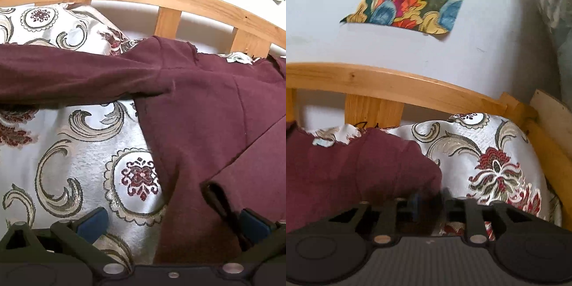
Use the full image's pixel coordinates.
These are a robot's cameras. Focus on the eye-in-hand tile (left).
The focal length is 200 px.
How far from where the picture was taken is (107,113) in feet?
0.765

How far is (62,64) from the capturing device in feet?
0.731

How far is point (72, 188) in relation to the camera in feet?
0.521

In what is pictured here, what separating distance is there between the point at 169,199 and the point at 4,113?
7.53 inches

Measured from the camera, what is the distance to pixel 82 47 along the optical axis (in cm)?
30.0

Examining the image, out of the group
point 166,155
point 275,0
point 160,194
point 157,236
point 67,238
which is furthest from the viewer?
point 275,0

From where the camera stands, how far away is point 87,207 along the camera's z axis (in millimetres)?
149

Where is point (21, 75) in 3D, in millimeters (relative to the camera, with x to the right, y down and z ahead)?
(-134, -75, 185)

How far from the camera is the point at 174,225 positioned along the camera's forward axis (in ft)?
0.436

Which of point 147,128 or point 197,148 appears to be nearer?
point 197,148

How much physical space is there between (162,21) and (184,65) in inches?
5.68

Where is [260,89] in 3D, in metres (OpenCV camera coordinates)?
(0.186, -0.092, 0.285)

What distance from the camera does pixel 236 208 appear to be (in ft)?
0.468

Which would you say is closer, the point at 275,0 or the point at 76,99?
the point at 76,99

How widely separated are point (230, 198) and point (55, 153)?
15.9 centimetres

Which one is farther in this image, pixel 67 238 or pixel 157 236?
pixel 157 236

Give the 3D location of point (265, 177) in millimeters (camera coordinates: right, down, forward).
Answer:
(124, 33, 178)

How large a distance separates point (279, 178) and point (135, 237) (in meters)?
0.159

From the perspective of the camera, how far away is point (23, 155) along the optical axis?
16.9cm

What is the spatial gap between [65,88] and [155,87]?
11.0cm

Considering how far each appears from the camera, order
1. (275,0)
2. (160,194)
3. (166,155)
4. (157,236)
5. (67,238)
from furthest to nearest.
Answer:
(275,0)
(166,155)
(160,194)
(157,236)
(67,238)

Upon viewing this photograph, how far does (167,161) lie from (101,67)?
0.493 feet

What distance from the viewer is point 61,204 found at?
14.8 cm
